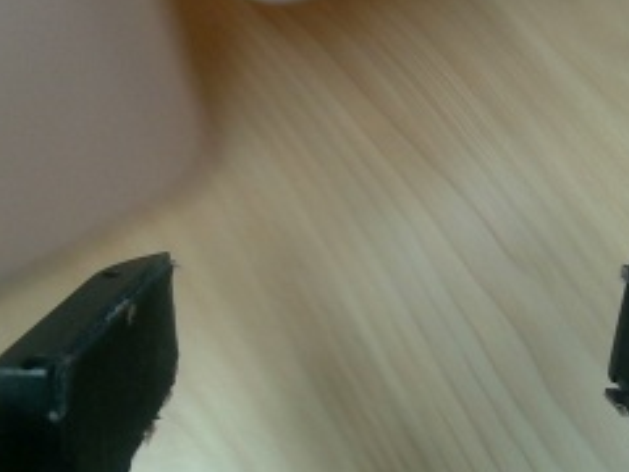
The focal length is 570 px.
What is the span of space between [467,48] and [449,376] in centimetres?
13.0

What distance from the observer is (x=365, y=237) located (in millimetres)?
200

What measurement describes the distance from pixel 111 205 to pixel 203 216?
0.031 meters

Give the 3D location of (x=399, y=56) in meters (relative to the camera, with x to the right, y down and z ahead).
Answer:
(0.034, -0.071, 0.227)

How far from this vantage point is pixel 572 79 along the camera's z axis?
0.221m

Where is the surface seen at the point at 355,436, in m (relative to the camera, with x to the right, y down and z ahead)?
(0.013, 0.063, 0.176)

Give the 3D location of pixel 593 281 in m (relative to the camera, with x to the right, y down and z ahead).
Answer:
(0.096, 0.016, 0.192)

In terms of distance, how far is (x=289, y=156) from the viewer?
0.212 metres

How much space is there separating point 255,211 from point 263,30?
0.260 ft

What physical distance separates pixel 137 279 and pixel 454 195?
143mm

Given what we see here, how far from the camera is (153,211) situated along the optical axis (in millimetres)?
205

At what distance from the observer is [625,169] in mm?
207

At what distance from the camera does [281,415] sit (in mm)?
179

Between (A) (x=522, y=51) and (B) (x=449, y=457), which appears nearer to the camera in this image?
(B) (x=449, y=457)

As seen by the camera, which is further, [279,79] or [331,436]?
[279,79]

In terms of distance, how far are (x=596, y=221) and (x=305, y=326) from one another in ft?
0.361

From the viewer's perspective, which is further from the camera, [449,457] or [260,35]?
[260,35]

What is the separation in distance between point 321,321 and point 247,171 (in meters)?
0.062

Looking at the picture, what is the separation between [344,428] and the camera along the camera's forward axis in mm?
177

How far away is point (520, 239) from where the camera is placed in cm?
19.8

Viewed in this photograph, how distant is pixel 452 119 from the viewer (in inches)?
8.52
